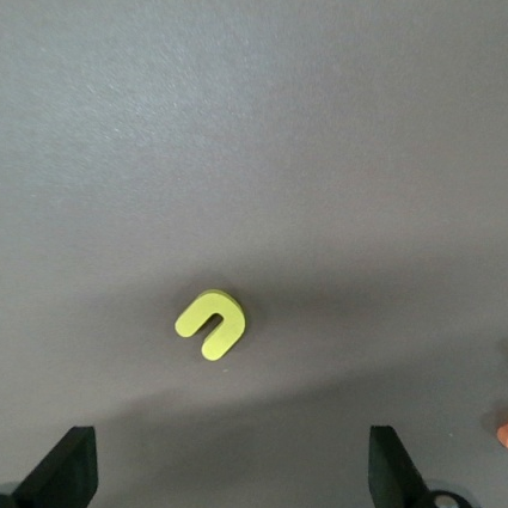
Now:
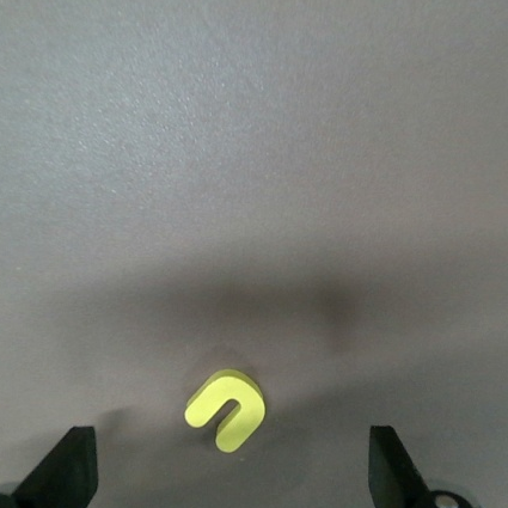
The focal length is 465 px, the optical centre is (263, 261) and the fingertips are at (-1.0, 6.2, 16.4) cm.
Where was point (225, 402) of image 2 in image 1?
[210, 316]
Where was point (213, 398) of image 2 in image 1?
[200, 312]
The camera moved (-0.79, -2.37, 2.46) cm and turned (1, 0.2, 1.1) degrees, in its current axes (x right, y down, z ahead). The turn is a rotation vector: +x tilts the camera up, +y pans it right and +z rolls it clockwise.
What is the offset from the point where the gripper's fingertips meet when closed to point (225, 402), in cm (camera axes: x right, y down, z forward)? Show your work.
Same point in image 1: (210, 316)
Lens distortion: small
Without the rotation = (210, 316) rotated by (-1, -0.2, -1.1) degrees = (209, 325)
Disparity in y = 325 − 402 = -77 px
Pixels from centre = 325 − 261 = 64 px
Depth = (focal length × move down − pixels from centre × move ahead) / disparity = (465 × (-2.37) − 64 × 2.46) / (-77) = (-1102.05 − 157.44) / (-77) = -1259.49 / (-77) = 16.4 cm
Right of the camera = (x − centre x) × depth / focal length = (225 − 263) × 16.4 / 465 = -1.3 cm
Down from the camera = (y − centre y) × depth / focal length = (402 − 261) × 16.4 / 465 = 5.0 cm
From the fingertips = (right, down, depth) − fingertips = (-1.3, 5.0, 16.4) − (-1.0, 6.2, 16.4) = (-0.3, -1.2, 0.0) cm
Would the fingertips close on that exact spot? maybe
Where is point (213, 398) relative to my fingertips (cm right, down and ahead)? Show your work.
Same point in image 1: (200, 312)
Lens distortion: small
Without the rotation = (200, 312) rotated by (-1, -0.2, -1.1) degrees = (199, 321)
Disparity in y = 321 − 398 = -77 px
Pixels from centre = 321 − 261 = 60 px
Depth = (focal length × move down − pixels from centre × move ahead) / disparity = (465 × (-2.37) − 60 × 2.46) / (-77) = (-1102.05 − 147.6) / (-77) = -1249.65 / (-77) = 16.2 cm
Right of the camera = (x − centre x) × depth / focal length = (213 − 263) × 16.2 / 465 = -1.7 cm
Down from the camera = (y − centre y) × depth / focal length = (398 − 261) × 16.2 / 465 = 4.8 cm
From the fingertips = (right, down, depth) − fingertips = (-1.7, 4.8, 16.2) − (-1.0, 6.2, 16.4) = (-0.7, -1.4, -0.2) cm
Would the fingertips close on that exact spot? maybe
